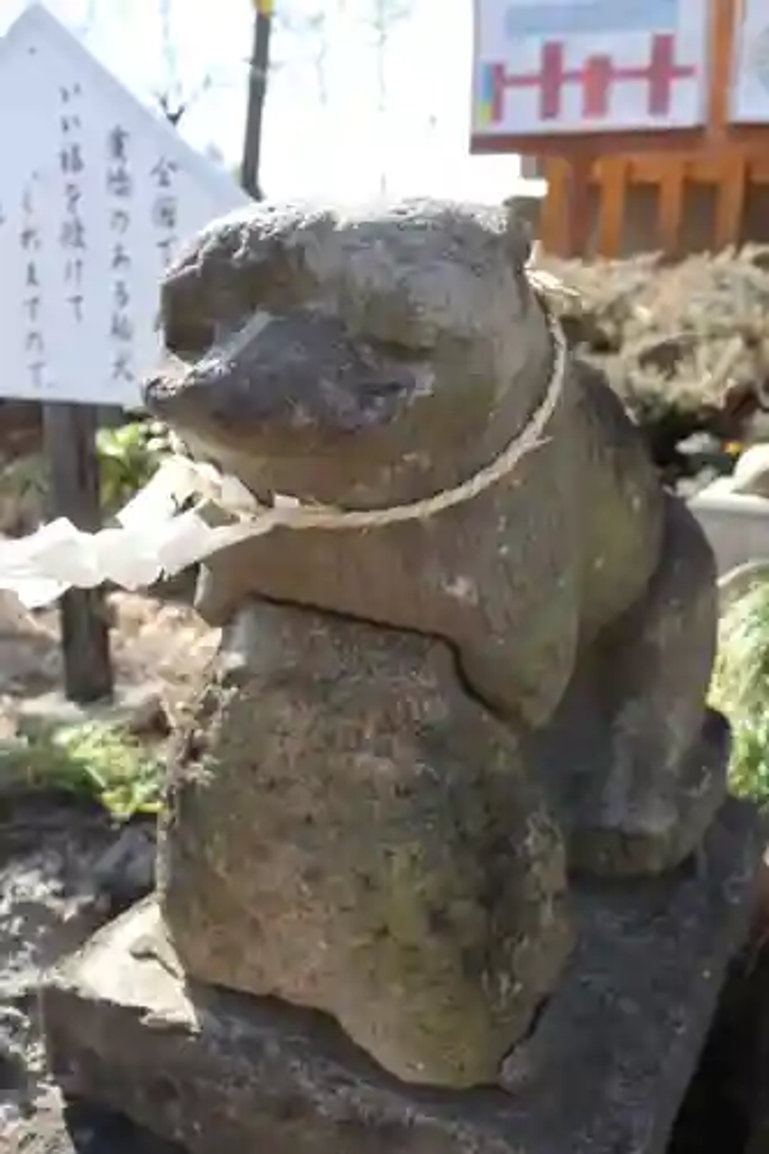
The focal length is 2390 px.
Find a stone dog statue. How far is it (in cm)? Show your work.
Pixel: (423, 638)
Opposite edges: (389, 208), (458, 1081)
Apparent size = sqrt((458 - 389)^2 + (1081 - 208)^2) = 876 px
Actual size ≈ 49.8 cm
Distance from the camera = focal length * actual size / apparent size = 2390 * 49.8 / 876 = 135.9 cm
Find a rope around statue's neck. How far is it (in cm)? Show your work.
Pixel: (414, 508)
Opposite edges: (239, 518), (562, 388)
Apparent size = sqrt((562 - 239)^2 + (518 - 388)^2) = 348 px
Actual size ≈ 19.4 cm
Distance from the camera = focal length * actual size / apparent size = 2390 * 19.4 / 348 = 133.2 cm
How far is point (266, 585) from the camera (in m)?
1.356
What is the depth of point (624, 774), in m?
1.571
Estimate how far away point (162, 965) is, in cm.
149.1
